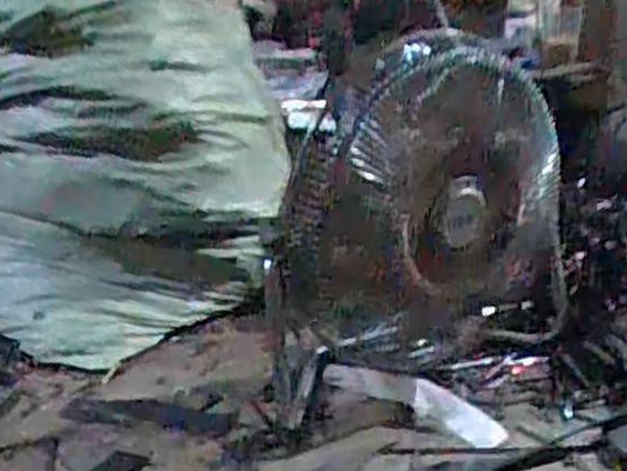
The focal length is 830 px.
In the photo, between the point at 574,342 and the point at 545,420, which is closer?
the point at 545,420

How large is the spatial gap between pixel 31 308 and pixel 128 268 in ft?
0.49

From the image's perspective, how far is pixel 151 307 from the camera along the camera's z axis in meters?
1.25

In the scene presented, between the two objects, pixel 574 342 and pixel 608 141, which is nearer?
pixel 574 342

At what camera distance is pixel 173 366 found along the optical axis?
113.1 cm

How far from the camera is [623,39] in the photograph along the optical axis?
1.57 meters

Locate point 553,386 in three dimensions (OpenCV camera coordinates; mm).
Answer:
(320, 201, 1111)

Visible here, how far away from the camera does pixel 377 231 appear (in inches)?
40.41

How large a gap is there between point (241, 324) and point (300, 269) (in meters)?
0.14

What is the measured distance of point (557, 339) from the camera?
1199 mm

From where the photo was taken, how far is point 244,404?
3.488ft

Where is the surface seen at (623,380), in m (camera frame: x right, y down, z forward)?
(0.406, 0.190, 1.095)

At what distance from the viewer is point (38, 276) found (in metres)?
1.23

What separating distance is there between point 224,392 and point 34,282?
358 mm

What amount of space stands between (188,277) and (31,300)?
23.1 centimetres

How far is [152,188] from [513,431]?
0.60m

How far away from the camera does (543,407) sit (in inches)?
42.56

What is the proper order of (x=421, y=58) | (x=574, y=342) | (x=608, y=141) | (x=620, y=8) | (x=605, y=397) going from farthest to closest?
(x=608, y=141) > (x=620, y=8) > (x=574, y=342) > (x=605, y=397) > (x=421, y=58)

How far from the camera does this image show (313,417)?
1.04 m

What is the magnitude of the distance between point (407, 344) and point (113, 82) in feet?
1.89

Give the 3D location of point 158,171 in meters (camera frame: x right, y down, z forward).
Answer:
(-0.221, -0.091, 1.173)

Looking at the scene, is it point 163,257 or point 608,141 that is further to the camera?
point 608,141

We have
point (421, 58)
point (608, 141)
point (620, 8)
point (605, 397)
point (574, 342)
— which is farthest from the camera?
point (608, 141)
